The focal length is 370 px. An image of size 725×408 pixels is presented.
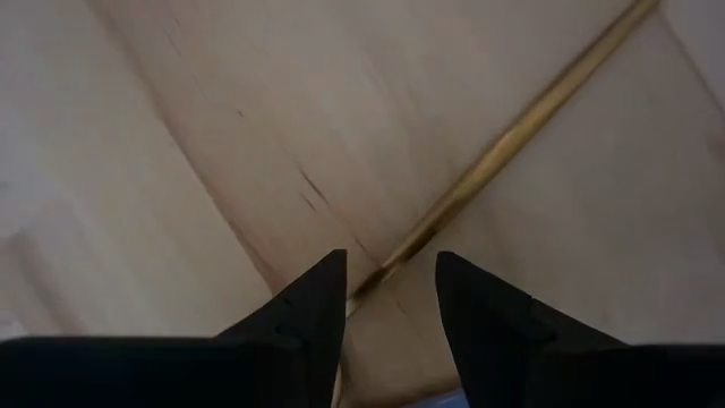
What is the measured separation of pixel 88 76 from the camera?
120mm

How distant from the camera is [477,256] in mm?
109

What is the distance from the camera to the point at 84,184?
12.3 cm

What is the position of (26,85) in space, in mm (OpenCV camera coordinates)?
(-114, -41, 123)

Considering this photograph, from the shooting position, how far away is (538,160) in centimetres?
10.5

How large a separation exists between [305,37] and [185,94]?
1.67 inches

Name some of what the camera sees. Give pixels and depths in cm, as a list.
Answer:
- gold spoon [511, 135]: 10.5 cm

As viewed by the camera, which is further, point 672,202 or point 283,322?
point 672,202

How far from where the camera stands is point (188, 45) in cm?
11.5

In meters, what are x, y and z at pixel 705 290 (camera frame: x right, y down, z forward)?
(0.096, 0.024, 0.103)

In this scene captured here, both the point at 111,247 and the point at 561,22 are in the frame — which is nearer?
the point at 561,22

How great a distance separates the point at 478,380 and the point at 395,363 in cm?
4.1

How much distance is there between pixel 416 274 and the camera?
0.112 meters

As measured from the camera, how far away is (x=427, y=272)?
11.1cm

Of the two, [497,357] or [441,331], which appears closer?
[497,357]

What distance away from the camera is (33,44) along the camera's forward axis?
0.121 meters

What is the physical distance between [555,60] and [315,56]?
69 mm

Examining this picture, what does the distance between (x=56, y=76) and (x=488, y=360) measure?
156mm
